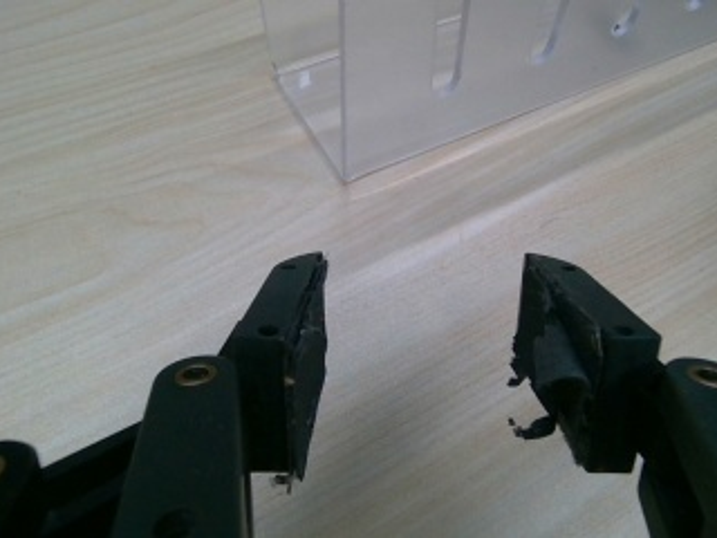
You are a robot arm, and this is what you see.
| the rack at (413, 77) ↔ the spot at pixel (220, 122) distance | 83 mm |
